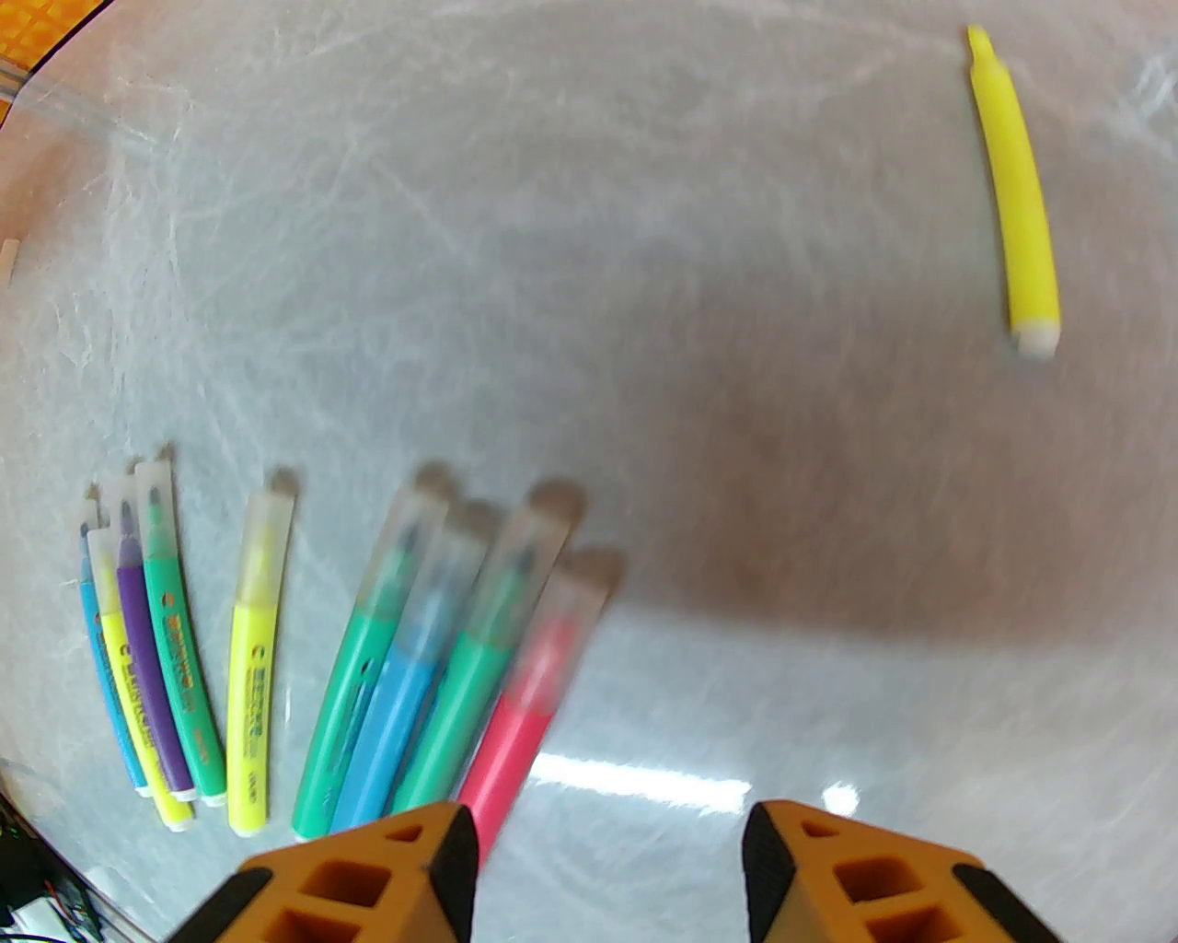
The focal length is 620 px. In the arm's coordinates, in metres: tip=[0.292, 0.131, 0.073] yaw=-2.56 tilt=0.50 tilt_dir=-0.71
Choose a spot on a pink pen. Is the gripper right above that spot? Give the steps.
Pink pen: pixel (562, 623)
Going straight down, the gripper lands at: (645, 693)
Gap right in the picture ≈ -0.022 m
Gap up in the picture ≈ 0.019 m
Picture right, in the arm's axes = (cos(yaw), sin(yaw)) = (cos(-2.56), sin(-2.56)) = (-0.836, -0.549)
Picture up, in the arm's axes = (-sin(yaw), cos(yaw)) = (0.549, -0.836)
Move = gap right · picture right + gap up · picture up = -0.022 · (-0.836, -0.549) + 0.019 · (0.549, -0.836) = (0.029, -0.004) m
Goal = tip + move = (0.292, 0.131) + (0.029, -0.004) = (0.321, 0.127) m
Length of the move = √(0.029² + (-0.004)²) = 0.029 m
Lined up (within 0.02 m)? 0.029 ≥ 0.02, so no
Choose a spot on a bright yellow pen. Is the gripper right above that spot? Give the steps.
Bright yellow pen: pixel (104, 545)
Going straight down, the gripper lands at: (645, 693)
Gap right in the picture ≈ -0.218 m
Gap up in the picture ≈ 0.037 m
Picture right, in the arm's axes = (cos(yaw), sin(yaw)) = (cos(-2.56), sin(-2.56)) = (-0.836, -0.549)
Picture up, in the arm's axes = (-sin(yaw), cos(yaw)) = (0.549, -0.836)
Move = gap right · picture right + gap up · picture up = -0.218 · (-0.836, -0.549) + 0.037 · (0.549, -0.836) = (0.203, 0.089) m
Goal = tip + move = (0.292, 0.131) + (0.203, 0.089) = (0.495, 0.220) m
Length of the move = √(0.203² + 0.089²) = 0.222 m
Lined up (within 0.02 m)? 0.222 ≥ 0.02, so no
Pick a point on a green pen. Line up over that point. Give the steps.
Green pen: pixel (153, 476)
Going straight down, the gripper lands at: (645, 693)
Gap right in the picture ≈ -0.180 m
Gap up in the picture ≈ 0.063 m
Picture right, in the arm's axes = (cos(yaw), sin(yaw)) = (cos(-2.56), sin(-2.56)) = (-0.836, -0.549)
Picture up, in the arm's axes = (-sin(yaw), cos(yaw)) = (0.549, -0.836)
Move = gap right · picture right + gap up · picture up = -0.180 · (-0.836, -0.549) + 0.063 · (0.549, -0.836) = (0.185, 0.046) m
Goal = tip + move = (0.292, 0.131) + (0.185, 0.046) = (0.477, 0.177) m
Length of the move = √(0.185² + 0.046²) = 0.191 m
Already lined up (within 0.02 m)? 0.191 ≥ 0.02, so no
